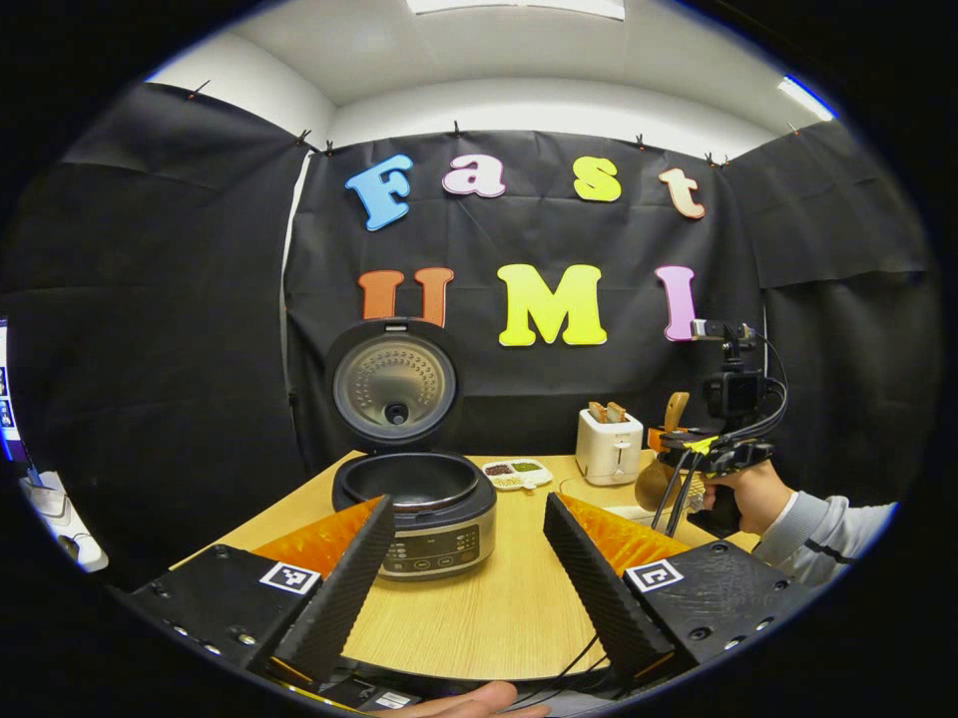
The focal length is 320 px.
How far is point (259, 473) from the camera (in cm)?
80.6
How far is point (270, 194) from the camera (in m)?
0.792
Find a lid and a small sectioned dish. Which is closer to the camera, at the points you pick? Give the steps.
Lid: pixel (388, 365), depth ≈ 46.6 cm
Small sectioned dish: pixel (522, 472), depth ≈ 70.3 cm
Compare the depths: 46.6 < 70.3
Closer: lid
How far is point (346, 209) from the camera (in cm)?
95.2
